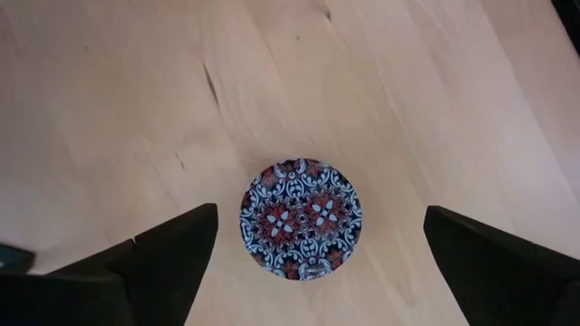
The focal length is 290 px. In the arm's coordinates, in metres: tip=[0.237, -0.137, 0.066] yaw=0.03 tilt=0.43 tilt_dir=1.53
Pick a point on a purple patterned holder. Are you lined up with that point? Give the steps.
Purple patterned holder: pixel (301, 214)
Going straight down, the gripper lands at: (311, 210)
Gap right in the image ≈ -0.004 m
Gap up in the image ≈ -0.002 m
Image right, in the arm's axes = (cos(yaw), sin(yaw)) = (cos(0.03), sin(0.03)) = (1.000, 0.030)
Image up, in the arm's axes = (-sin(yaw), cos(yaw)) = (-0.030, 1.000)
Move = gap right × image right + gap up × image up = -0.004 × (1.000, 0.030) + (-0.002) × (-0.030, 1.000) = (-0.004, -0.002) m
New position = tip + move = (0.237, -0.137) + (-0.004, -0.002) = (0.233, -0.139) m
Distance to move = √((-0.004)² + (-0.002)²) = 0.004 m
Lined up (within 0.02 m)? 0.004 < 0.02, so yes
